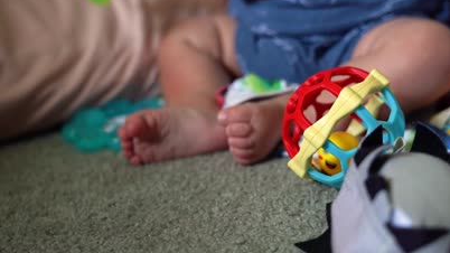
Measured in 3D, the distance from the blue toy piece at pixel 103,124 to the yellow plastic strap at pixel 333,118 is 34 centimetres.
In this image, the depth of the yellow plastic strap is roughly 56 centimetres.
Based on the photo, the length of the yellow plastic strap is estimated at 10 centimetres.
